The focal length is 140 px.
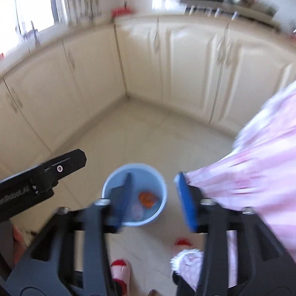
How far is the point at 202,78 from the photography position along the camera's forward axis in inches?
27.48

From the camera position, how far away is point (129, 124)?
1.107 meters

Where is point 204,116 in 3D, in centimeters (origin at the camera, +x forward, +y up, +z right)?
(88.6, 21.1, 38.2)

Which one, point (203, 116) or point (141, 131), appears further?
point (141, 131)

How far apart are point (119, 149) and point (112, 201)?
2.948 ft

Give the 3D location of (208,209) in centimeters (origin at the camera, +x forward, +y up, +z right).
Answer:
(6.5, -3.3, 3.1)

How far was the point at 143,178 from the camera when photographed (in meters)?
0.595

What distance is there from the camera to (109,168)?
34.31 inches

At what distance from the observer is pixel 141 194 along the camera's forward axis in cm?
67.2

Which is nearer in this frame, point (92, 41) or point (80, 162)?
point (80, 162)

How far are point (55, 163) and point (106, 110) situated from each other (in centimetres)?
116.3

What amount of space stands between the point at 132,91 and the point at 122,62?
286 mm

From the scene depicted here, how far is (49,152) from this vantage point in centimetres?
86.8

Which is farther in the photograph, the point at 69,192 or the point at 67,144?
the point at 67,144

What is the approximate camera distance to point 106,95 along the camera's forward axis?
1.092 metres

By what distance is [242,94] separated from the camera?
0.594 m

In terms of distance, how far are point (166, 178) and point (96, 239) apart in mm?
766
